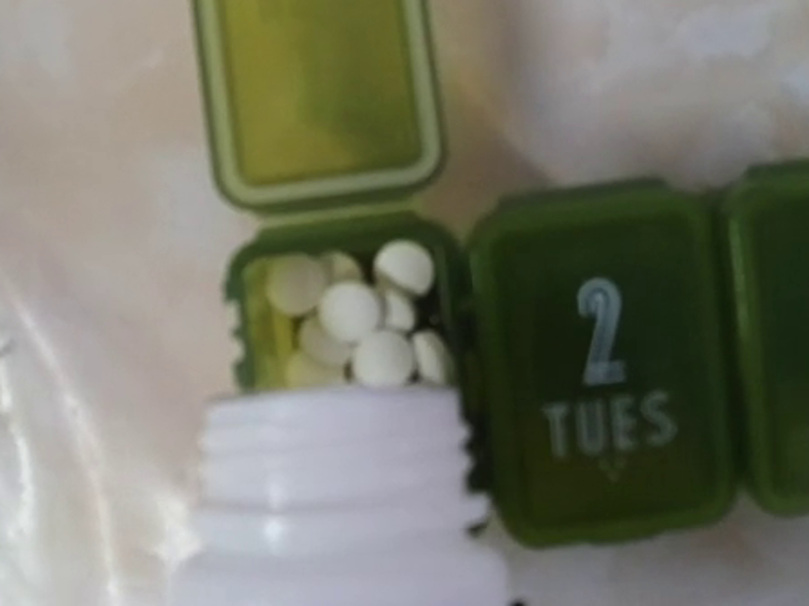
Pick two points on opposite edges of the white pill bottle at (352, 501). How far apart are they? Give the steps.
Real size ≈ 2.6 cm
Edges: (203, 501), (484, 501)
Size in pixels = 484 − 203 = 281 px
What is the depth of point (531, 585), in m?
0.126
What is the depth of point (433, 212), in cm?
12.9
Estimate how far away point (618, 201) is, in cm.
10.3
